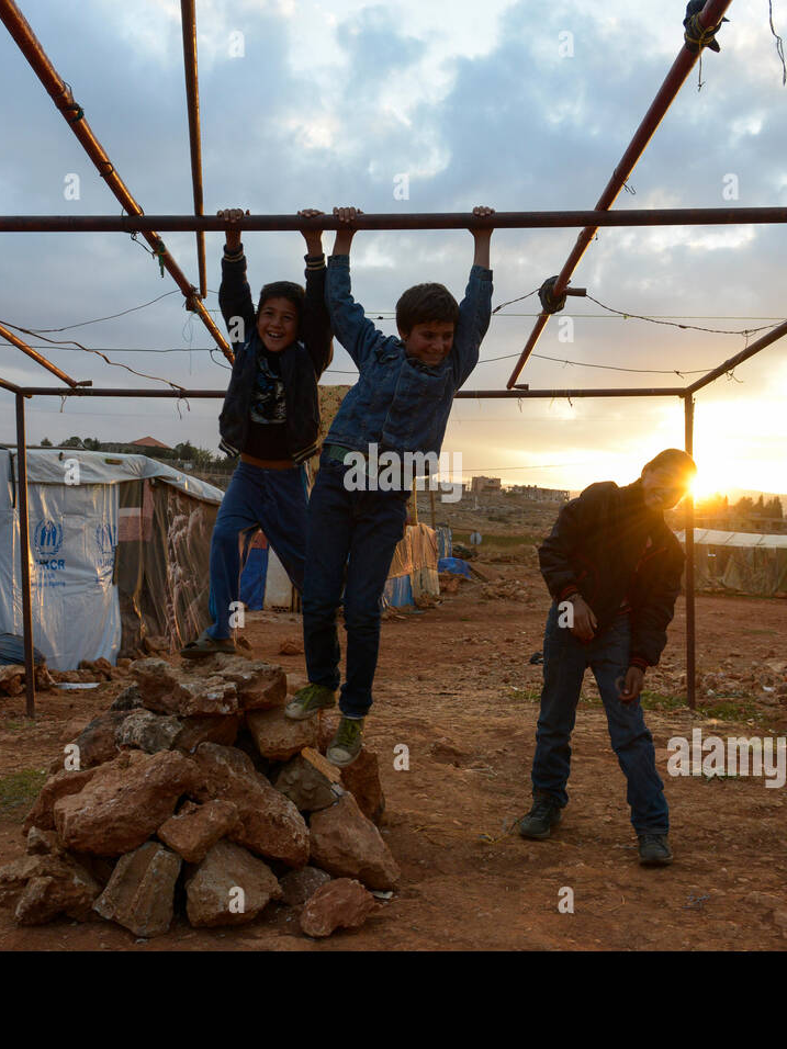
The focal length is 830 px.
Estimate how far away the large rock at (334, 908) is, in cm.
321.3
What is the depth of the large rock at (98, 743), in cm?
422.3
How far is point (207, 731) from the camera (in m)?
3.859
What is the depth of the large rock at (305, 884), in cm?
353.1
